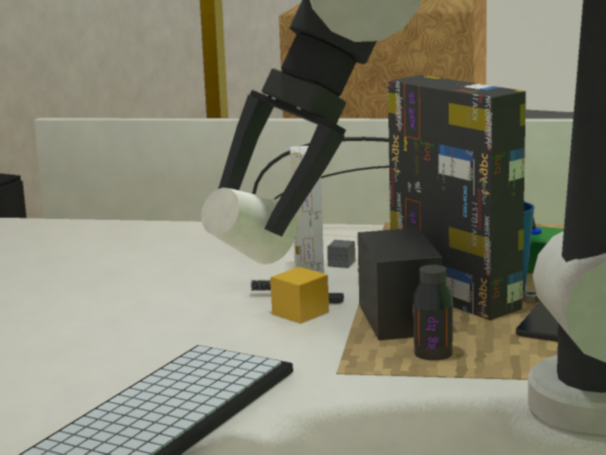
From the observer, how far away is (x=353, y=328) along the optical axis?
1464 mm

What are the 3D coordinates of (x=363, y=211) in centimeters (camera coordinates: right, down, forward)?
(10.7, -2.8, 211.5)

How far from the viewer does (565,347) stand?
119.0 cm

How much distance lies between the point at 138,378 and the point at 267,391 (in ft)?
0.505

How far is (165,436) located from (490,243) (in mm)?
494

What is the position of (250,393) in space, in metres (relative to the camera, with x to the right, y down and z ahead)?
(-0.056, 0.176, 1.263)

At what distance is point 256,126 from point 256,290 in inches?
18.28

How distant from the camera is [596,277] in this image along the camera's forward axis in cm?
112.4

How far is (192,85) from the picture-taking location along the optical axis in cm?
526.9

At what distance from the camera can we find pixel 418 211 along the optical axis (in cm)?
153.7

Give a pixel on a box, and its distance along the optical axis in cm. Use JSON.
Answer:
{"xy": [462, 183], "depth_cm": 146.2}

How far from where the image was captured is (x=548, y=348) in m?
1.382

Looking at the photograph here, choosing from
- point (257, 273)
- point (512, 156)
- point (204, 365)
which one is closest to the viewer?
point (204, 365)

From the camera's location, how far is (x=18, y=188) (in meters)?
2.362

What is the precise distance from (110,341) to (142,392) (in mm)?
204

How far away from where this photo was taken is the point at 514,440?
1166mm

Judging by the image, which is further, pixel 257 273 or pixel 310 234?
pixel 257 273

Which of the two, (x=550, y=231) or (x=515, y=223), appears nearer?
(x=515, y=223)
